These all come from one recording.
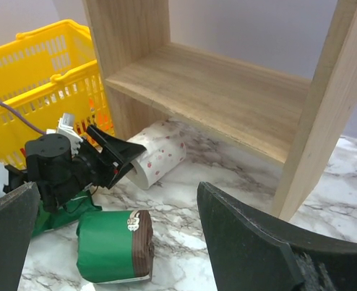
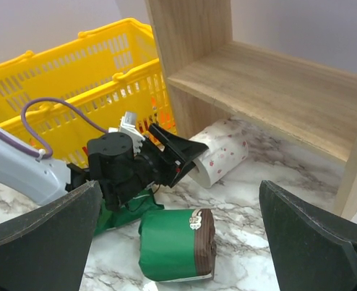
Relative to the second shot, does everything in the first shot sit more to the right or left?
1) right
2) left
2)
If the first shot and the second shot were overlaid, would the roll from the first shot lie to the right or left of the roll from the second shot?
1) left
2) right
1)
